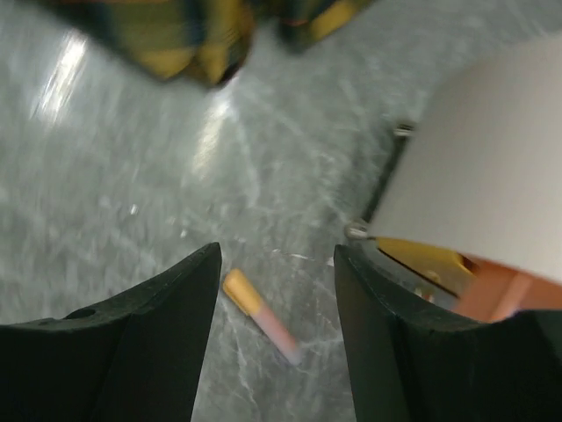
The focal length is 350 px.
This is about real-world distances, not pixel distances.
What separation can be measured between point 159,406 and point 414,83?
17.32 inches

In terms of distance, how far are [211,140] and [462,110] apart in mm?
217

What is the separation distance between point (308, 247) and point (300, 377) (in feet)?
0.466

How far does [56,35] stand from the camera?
0.920ft

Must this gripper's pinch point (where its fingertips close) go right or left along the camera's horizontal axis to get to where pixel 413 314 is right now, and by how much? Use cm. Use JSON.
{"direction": "right", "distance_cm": 3.3}

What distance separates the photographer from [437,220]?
0.742 ft

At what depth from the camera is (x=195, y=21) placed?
27.4cm

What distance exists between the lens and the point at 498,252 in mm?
191

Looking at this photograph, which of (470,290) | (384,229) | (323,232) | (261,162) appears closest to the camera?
(470,290)

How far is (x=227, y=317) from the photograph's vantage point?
1.120ft

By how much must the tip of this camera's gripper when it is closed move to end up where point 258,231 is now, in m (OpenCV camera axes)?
(-0.024, 0.004, 0.203)

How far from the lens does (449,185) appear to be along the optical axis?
0.233 m

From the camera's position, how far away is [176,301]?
9.5 centimetres

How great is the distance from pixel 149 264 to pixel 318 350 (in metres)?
0.203

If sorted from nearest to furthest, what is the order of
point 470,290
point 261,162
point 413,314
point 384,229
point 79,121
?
point 413,314
point 470,290
point 384,229
point 79,121
point 261,162

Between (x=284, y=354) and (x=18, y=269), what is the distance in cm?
24.6

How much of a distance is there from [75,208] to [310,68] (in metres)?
0.266

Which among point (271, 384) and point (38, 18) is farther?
point (271, 384)

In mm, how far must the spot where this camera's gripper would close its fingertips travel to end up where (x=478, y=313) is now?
129

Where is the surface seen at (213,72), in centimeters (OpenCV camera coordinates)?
(-6.6, -12.2, 30.7)

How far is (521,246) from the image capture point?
7.36 inches

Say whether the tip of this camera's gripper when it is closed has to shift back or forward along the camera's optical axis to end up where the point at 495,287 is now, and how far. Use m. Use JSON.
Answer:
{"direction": "forward", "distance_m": 0.045}

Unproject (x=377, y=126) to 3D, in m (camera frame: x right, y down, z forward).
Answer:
(0.105, -0.097, 0.405)

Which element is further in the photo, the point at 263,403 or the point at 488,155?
the point at 263,403

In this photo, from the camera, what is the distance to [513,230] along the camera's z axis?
0.192 m

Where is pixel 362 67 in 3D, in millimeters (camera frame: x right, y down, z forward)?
(85, -163, 395)

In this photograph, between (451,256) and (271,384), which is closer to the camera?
(451,256)
